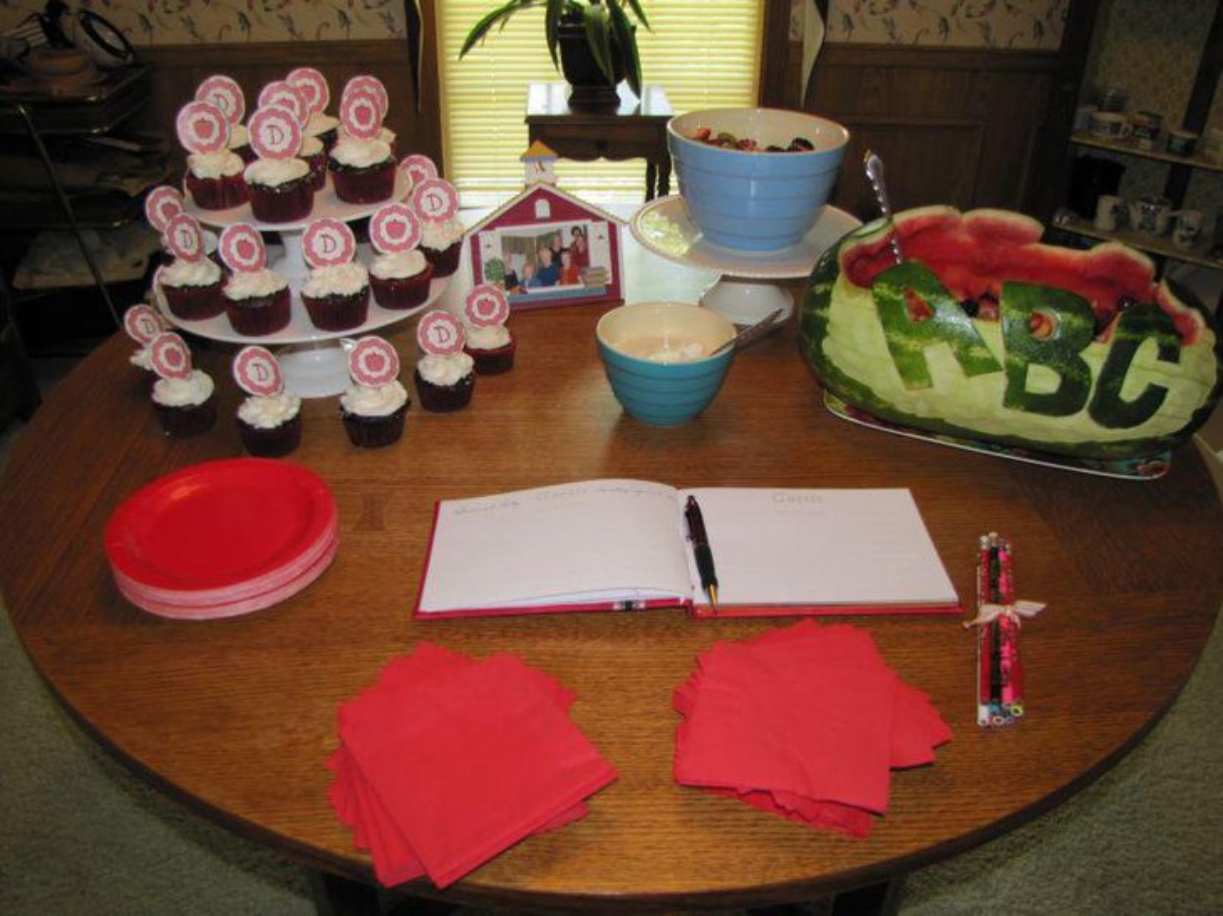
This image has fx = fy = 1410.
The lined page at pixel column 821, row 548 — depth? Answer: 112cm.
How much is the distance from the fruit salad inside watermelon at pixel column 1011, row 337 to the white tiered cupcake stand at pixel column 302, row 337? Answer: 62cm.
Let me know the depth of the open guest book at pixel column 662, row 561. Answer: 109cm.
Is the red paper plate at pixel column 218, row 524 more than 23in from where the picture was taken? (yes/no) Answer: Yes.
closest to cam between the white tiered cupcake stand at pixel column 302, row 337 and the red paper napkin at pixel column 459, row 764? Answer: The red paper napkin.
